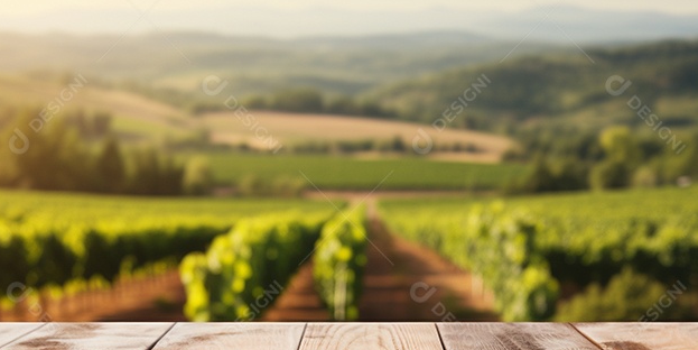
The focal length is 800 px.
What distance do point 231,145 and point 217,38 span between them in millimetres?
17703

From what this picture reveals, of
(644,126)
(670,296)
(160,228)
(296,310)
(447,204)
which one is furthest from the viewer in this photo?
(644,126)

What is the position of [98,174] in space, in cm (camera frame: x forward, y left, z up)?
(5158, 1612, 2)

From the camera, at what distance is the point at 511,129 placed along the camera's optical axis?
5582 centimetres

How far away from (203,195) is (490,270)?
3908 cm

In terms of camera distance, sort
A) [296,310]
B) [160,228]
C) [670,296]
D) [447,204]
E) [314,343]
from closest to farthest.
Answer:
[314,343] < [670,296] < [296,310] < [160,228] < [447,204]

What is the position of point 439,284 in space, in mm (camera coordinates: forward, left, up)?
(16628, -1888, -2278)

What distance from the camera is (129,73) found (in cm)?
6266

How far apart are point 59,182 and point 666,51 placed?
46.9m

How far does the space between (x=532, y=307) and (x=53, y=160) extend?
48.2 meters

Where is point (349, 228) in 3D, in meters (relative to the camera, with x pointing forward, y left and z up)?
(12.64, 0.00, -0.84)

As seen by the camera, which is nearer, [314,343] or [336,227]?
[314,343]

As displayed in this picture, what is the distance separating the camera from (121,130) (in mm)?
58633

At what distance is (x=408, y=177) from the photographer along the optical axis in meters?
51.2

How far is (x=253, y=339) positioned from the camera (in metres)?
1.31

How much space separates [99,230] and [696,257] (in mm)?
9420

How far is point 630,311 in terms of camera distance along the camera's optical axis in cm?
721

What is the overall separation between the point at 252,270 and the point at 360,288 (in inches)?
140

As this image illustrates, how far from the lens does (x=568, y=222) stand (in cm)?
2083

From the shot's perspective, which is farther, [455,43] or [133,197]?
[455,43]

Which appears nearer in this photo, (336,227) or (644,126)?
(336,227)

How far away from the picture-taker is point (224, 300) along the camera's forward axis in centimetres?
697

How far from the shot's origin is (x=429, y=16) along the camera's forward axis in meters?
72.3
